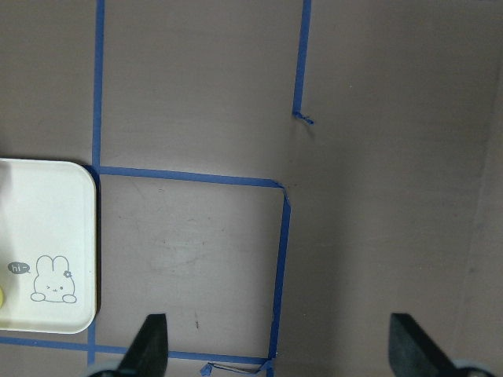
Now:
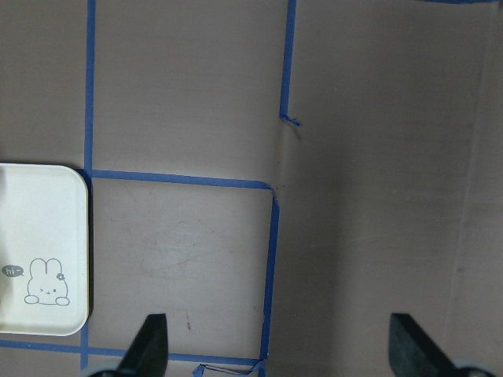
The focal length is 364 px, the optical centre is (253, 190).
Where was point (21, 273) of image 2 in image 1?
[27, 270]
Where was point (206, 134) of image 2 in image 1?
[217, 131]
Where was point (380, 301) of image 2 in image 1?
[390, 302]
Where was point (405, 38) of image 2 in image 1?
[422, 35]
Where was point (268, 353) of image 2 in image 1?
[277, 353]
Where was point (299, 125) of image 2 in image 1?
[312, 123]
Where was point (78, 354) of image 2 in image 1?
[85, 352]
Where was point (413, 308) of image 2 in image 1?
[423, 308]
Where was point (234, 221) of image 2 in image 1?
[244, 219]
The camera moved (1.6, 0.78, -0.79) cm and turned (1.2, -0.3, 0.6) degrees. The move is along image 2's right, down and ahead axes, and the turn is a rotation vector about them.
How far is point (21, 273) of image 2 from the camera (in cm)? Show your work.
Match in image 1: (27, 270)
Lens distortion: small
Without the rotation = (27, 270) rotated by (-1.2, 0.3, -0.6) degrees = (29, 280)
Disparity in x = 29 - 21 = 8 px, too small to triangulate
Estimated depth ≈ 47.7 cm
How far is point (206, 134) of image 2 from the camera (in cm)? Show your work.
Match in image 1: (217, 131)
Lens distortion: small
Without the rotation = (217, 131) rotated by (-1.2, 0.3, -0.6) degrees = (218, 139)
Disparity in x = 218 - 206 = 12 px
Pixels from centre = 218 - 253 = -35 px
Depth = (focal length × move right - pixels from centre × move ahead) / disparity = (364 × 1.6 - (-35) × (-0.79)) / 12 = (582.4 - 27.65) / 12 = 554.75 / 12 = 46.2 cm
